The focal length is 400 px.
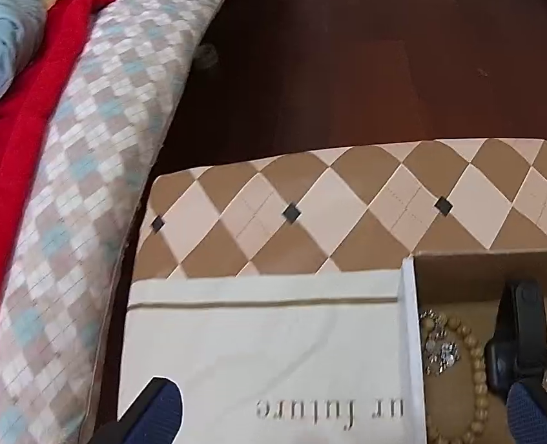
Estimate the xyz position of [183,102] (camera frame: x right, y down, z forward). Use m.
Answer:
(-0.288, -0.370, 1.175)

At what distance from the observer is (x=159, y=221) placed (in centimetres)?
34.7

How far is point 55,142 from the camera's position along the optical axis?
1.371 feet

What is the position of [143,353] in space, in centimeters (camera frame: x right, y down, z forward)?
(-10.4, 9.8, 28.4)

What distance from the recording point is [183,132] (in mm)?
1096

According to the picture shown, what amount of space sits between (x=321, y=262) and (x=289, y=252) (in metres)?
0.027

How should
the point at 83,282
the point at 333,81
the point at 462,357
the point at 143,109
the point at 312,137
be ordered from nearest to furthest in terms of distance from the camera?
the point at 462,357
the point at 83,282
the point at 143,109
the point at 312,137
the point at 333,81

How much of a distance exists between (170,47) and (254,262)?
0.414m

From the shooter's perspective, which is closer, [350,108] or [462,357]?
[462,357]

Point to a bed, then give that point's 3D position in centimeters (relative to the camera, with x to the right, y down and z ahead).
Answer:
(17, 137), at (-31.2, -10.7, 39.8)

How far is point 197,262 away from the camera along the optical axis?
1.032ft

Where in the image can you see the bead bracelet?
[469,395]

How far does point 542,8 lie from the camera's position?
119.2 cm

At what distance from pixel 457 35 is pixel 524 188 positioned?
3.633 feet

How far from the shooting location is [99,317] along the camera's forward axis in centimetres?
35.4

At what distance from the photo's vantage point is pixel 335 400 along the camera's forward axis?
0.771 feet

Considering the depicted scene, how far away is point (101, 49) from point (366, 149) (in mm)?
432

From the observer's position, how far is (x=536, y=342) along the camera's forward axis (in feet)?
0.584

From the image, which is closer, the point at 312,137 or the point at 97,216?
the point at 97,216
